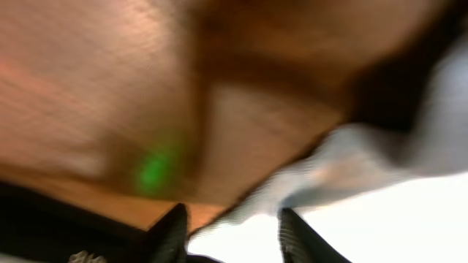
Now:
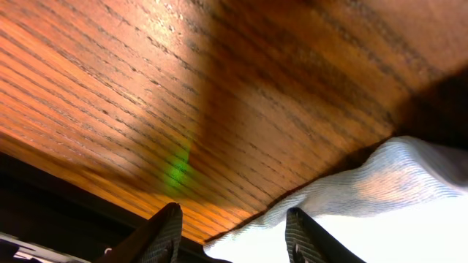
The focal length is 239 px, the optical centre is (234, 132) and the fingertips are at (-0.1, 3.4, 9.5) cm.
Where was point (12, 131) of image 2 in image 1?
out of view
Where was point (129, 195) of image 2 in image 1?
[97, 198]
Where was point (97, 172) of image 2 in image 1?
[54, 175]
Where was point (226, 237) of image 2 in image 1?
[202, 233]
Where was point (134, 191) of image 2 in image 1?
[102, 193]
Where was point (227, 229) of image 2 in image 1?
[203, 224]
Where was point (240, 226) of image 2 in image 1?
[214, 221]
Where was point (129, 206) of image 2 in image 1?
[100, 209]
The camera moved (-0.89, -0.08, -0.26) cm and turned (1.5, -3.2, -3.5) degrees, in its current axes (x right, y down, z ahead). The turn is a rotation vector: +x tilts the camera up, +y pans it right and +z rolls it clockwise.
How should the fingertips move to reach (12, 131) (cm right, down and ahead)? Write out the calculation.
In image 1: out of view, so can't triangulate
Estimated depth ≈ 9.2 cm
Right of the camera ≈ -8.7 cm
Down from the camera ≈ 0.0 cm
From the fingertips = (right, down, depth) − fingertips = (-8.7, 0.0, 9.2) − (-0.1, 3.4, 9.5) = (-8.6, -3.4, -0.3) cm
If I closed now, would that point be between the fingertips? no
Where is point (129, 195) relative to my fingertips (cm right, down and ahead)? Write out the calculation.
In image 1: (97, 198)
Lens distortion: small
Without the rotation = (97, 198) rotated by (-1.5, 3.2, 3.5) degrees = (109, 195)
Parallax in x = 109 − 129 = -20 px
Pixels from centre = 109 − 234 = -125 px
Depth = (focal length × move right − pixels from centre × move ahead) / parallax = (239 × (-0.89) − (-125) × (-0.26)) / (-20) = (-212.71 − 32.5) / (-20) = -245.21 / (-20) = 12.3 cm
Right of the camera = (x − centre x) × depth / focal length = (129 − 234) × 12.3 / 239 = -5.4 cm
Down from the camera = (y − centre y) × depth / focal length = (195 − 132) × 12.3 / 239 = 3.2 cm
From the fingertips = (right, down, depth) − fingertips = (-5.4, 3.2, 12.3) − (-0.1, 3.4, 9.5) = (-5.3, -0.2, 2.8) cm
If I closed now, would that point be between the fingertips? no
